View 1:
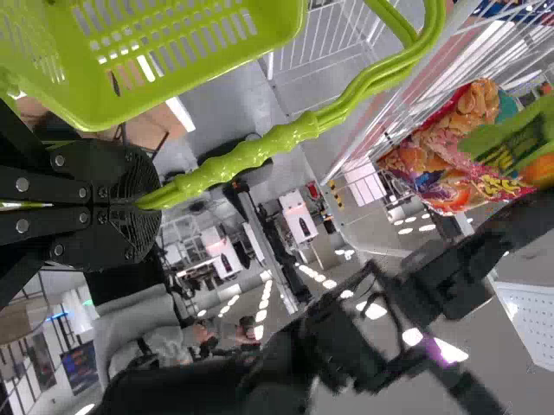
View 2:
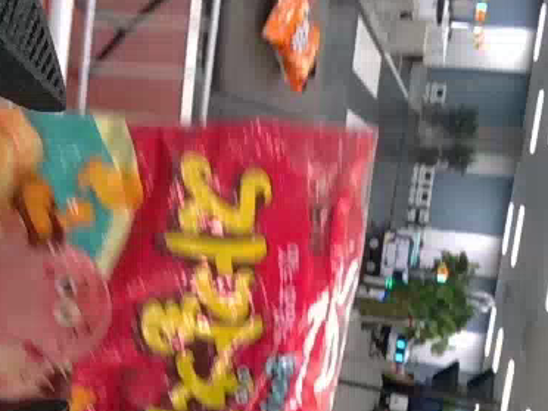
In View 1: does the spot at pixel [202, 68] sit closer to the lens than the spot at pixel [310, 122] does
No.
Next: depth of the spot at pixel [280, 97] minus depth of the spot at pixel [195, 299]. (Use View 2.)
The camera's distance to the spot at pixel [280, 97] is greater than its distance to the spot at pixel [195, 299] by 107.9 centimeters.
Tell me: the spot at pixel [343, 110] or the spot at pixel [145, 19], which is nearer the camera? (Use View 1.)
Comparing how far the spot at pixel [343, 110] and the spot at pixel [145, 19] are from the camera, the nearer is the spot at pixel [343, 110].
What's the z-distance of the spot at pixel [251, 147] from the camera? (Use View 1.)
The spot at pixel [251, 147] lies at roughly 18.3 centimeters from the camera.
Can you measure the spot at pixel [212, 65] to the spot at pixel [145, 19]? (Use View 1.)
The real-world distance between the spot at pixel [212, 65] and the spot at pixel [145, 19] is approximately 7.2 centimeters.
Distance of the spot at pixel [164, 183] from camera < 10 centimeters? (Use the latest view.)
No.
